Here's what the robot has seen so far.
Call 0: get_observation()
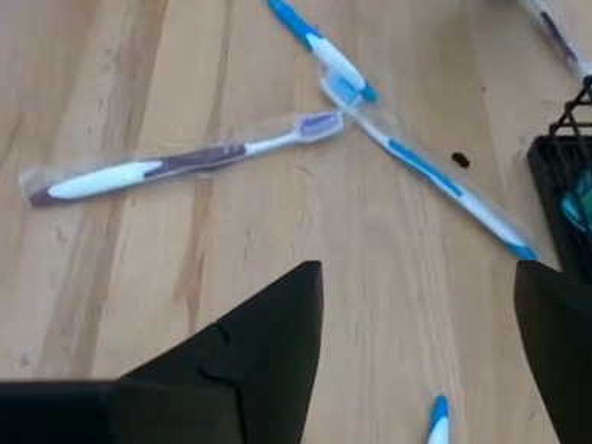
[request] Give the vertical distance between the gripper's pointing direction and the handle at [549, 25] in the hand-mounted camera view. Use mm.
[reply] 42 millimeters up.
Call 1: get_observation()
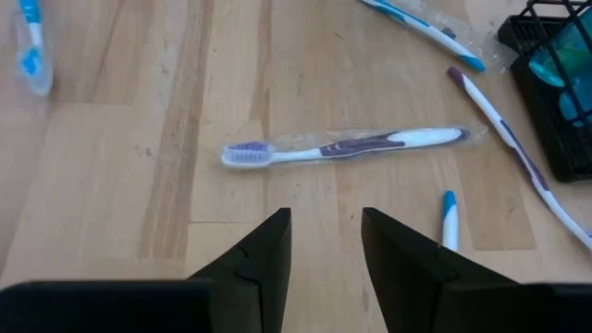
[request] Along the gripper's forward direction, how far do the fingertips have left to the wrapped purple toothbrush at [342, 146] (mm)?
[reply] Approximately 106 millimeters.
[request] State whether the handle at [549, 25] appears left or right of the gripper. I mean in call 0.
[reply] Right.
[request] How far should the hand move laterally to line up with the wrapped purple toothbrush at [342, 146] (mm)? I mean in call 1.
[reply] 21 millimeters to the right.
